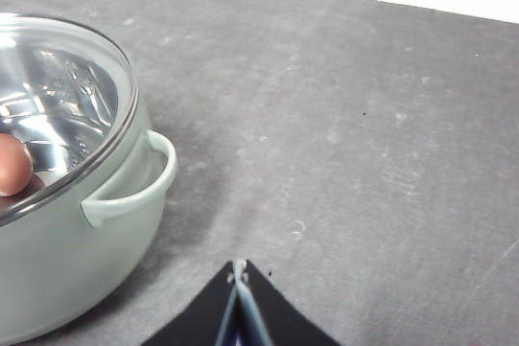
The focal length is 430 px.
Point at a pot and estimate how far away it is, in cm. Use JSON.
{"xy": [18, 264], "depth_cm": 24.3}
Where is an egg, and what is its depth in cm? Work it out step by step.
Location: (2, 161)
Edge pixels: (1, 133), (1, 196)
Span in pixels = 196 - 133 = 63 px
Actual span ~ 4.8 cm
Distance = focal length * actual span / span in pixels = 430 * 4.8 / 63 = 32.8 cm
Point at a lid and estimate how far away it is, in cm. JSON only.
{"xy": [57, 88], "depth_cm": 37.2}
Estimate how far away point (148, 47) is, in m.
0.588
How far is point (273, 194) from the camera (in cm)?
41.0
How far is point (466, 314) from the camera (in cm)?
32.7
